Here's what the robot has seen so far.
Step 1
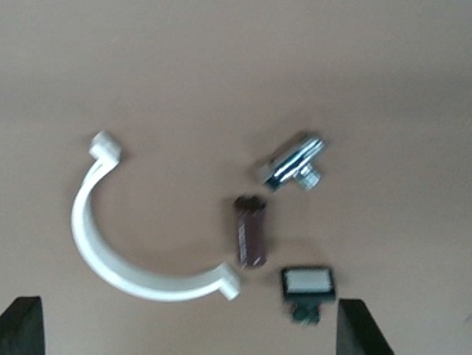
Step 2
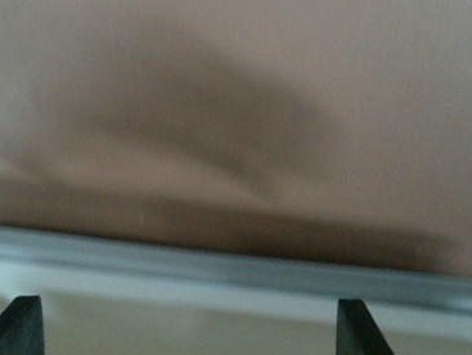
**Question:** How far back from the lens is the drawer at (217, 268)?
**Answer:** 223 mm.

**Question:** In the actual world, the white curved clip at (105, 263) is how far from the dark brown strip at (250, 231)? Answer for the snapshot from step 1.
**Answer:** 143 mm.

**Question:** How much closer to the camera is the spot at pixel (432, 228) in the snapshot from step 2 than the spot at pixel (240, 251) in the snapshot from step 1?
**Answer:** 234 mm.

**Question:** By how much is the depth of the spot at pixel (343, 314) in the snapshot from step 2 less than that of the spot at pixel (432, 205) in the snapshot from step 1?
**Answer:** 310 mm.

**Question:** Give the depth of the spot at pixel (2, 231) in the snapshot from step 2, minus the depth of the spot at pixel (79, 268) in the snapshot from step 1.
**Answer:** -265 mm.

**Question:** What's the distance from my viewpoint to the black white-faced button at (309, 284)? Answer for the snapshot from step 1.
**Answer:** 469 mm.

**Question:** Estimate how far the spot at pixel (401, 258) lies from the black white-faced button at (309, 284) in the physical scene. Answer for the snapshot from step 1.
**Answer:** 94 mm.

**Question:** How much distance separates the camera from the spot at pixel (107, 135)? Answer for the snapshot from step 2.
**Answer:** 200 mm.

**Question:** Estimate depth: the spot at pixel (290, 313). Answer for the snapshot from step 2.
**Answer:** 214 mm.

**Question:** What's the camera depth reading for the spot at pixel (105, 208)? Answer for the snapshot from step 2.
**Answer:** 225 mm.

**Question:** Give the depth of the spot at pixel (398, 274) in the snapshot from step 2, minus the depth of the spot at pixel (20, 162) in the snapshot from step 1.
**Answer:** -213 mm.

